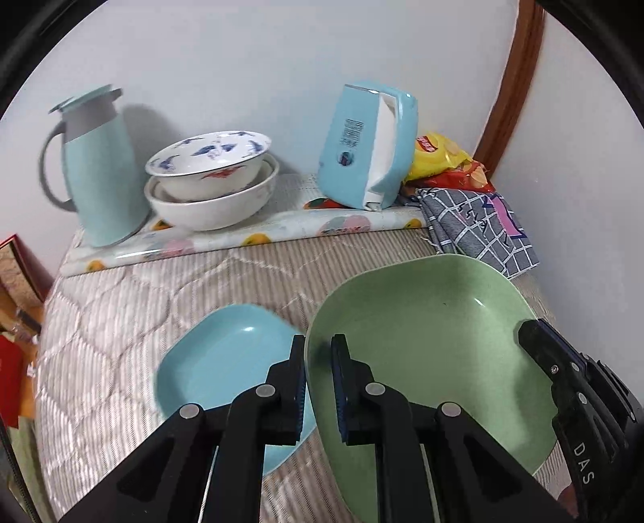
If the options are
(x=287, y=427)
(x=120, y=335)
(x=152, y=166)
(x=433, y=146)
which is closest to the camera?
(x=287, y=427)

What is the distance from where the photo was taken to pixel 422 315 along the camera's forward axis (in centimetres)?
14.6

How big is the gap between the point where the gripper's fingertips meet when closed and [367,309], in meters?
0.034

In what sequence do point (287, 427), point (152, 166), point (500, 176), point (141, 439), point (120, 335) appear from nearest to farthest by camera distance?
point (287, 427) < point (141, 439) < point (120, 335) < point (152, 166) < point (500, 176)

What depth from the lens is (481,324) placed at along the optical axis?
13.9 cm

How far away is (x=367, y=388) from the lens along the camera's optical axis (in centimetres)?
7.8

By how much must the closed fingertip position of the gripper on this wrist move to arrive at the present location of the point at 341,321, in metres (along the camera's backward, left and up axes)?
(-0.001, -0.013, 0.012)

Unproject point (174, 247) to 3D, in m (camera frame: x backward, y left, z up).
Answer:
(-0.280, 0.185, 0.041)

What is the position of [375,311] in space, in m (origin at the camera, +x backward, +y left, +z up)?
(-0.141, -0.034, -0.018)

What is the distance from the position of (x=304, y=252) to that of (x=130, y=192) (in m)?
0.281

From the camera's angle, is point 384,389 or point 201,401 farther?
point 201,401

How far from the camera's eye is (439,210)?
0.337 metres

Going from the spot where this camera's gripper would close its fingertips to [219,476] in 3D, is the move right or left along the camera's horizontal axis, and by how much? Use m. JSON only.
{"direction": "left", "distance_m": 0.023}

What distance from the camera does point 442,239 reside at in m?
0.347

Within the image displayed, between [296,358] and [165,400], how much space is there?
0.535ft

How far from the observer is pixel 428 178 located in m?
0.436

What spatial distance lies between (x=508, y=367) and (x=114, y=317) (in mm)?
391

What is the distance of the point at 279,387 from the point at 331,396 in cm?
4.3

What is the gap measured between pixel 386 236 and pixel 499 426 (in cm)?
31.3

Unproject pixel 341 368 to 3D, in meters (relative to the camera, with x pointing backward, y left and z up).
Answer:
(-0.091, -0.009, -0.034)

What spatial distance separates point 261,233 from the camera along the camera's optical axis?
0.310 m

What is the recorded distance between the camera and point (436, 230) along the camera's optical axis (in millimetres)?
352

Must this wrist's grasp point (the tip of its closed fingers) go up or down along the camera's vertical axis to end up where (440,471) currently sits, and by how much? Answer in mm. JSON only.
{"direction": "down", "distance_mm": 21}

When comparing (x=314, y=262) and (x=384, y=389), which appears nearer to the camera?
(x=384, y=389)

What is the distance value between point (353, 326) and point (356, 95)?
321 mm

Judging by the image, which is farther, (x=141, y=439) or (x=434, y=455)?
(x=141, y=439)

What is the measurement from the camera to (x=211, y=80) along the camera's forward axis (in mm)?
271
